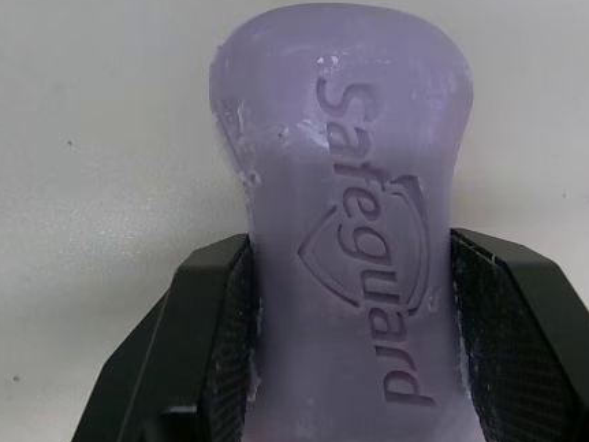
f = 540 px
dist point x=451, y=101 to point x=324, y=403? (in cm)

~5.7 centimeters

Along the viewing direction, how far away is point x=85, y=121? (in cm)

~11.6 centimeters

Please tell me the depth of point x=451, y=101 as seen from the camera. (in cm)

~9.6 centimeters

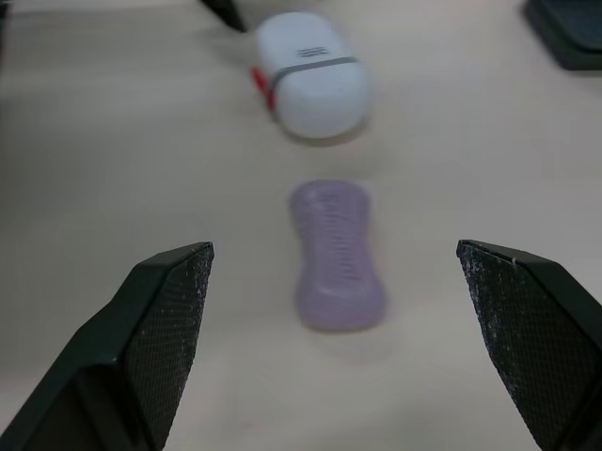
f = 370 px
dist point x=524, y=351 to point x=284, y=84? (in cm)

~23.2 centimeters

Along the viewing direction, how far away is point x=334, y=147? (in cm)

~28.0 centimeters

Please tell me the depth of point x=562, y=57 as seen from the camera. (in cm)

~36.8 centimeters

